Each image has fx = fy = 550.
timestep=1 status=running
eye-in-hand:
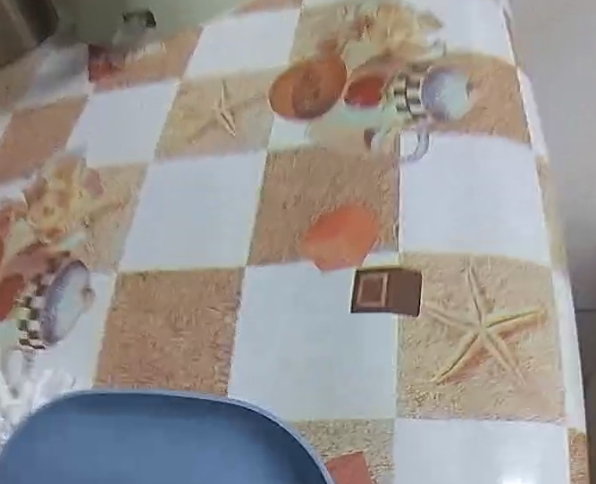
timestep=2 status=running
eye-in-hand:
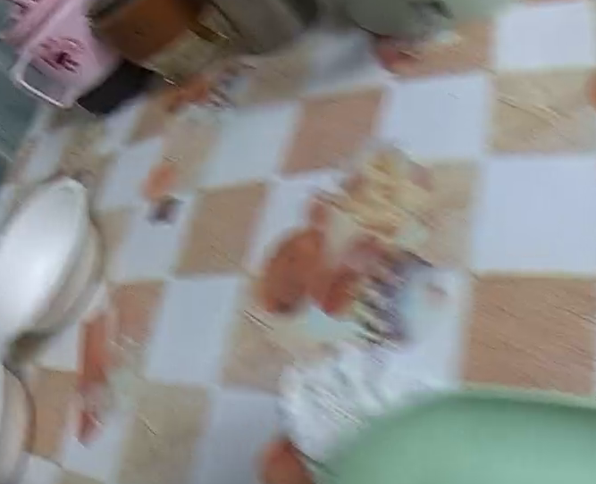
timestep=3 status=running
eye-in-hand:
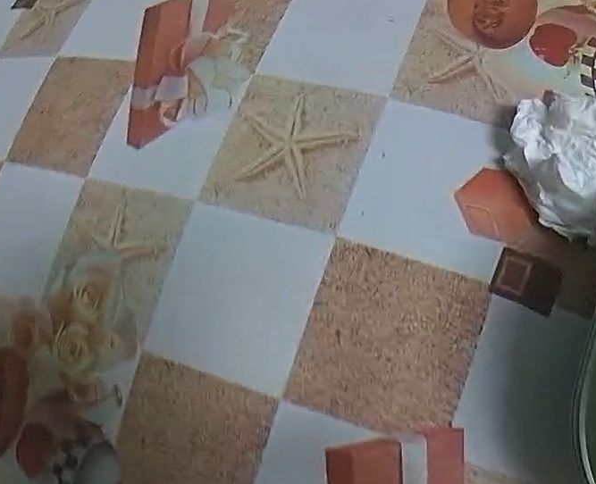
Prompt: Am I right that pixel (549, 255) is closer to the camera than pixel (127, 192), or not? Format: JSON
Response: {"value": true}

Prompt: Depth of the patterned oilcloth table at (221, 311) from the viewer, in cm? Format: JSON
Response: {"value_cm": 21.7}

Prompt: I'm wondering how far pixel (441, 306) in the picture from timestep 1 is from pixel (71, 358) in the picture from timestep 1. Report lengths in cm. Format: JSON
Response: {"value_cm": 15.5}

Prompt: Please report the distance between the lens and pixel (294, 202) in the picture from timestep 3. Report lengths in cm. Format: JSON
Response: {"value_cm": 22.3}

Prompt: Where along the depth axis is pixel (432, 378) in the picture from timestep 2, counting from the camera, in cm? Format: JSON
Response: {"value_cm": 22.1}

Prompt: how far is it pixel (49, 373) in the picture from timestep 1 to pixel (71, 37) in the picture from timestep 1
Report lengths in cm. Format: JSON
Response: {"value_cm": 27.9}

